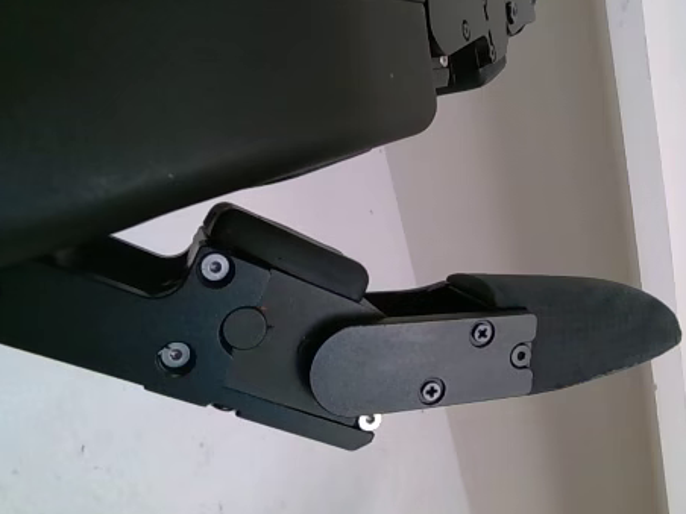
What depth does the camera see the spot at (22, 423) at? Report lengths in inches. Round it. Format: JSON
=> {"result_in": 7}
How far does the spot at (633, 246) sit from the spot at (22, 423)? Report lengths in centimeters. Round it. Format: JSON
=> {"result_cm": 40}
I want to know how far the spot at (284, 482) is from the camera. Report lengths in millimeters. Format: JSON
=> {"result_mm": 292}
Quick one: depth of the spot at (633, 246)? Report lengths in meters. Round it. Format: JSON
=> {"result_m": 0.43}
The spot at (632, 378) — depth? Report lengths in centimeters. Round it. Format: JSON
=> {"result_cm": 47}
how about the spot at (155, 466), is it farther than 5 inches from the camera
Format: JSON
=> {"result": true}
